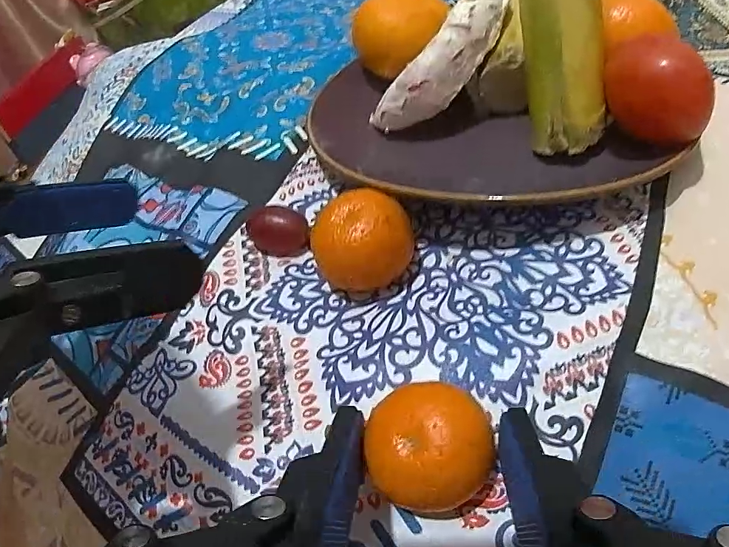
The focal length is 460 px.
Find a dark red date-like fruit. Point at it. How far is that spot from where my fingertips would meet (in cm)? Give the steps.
Where the fingertips would meet: at (431, 438), depth ≈ 12.9 cm
Dark red date-like fruit: at (278, 230), depth ≈ 18.0 cm
Forward = object depth - fingertip depth = 18.0 - 12.9 = 5.1 cm
Right of the fingertips ≈ -6.2 cm
Down from the fingertips ≈ -7.0 cm
Straight-line distance = sqrt(forward^2 + right^2 + down^2) = sqrt(5.1^2 + (-6.2)^2 + (-7.0)^2) = 10.7 cm
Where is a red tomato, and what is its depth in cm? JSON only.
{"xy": [660, 90], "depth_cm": 14.1}
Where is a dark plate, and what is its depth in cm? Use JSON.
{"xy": [455, 157], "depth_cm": 19.3}
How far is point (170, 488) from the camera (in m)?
0.130
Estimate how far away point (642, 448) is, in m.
0.121
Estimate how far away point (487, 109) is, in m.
0.213
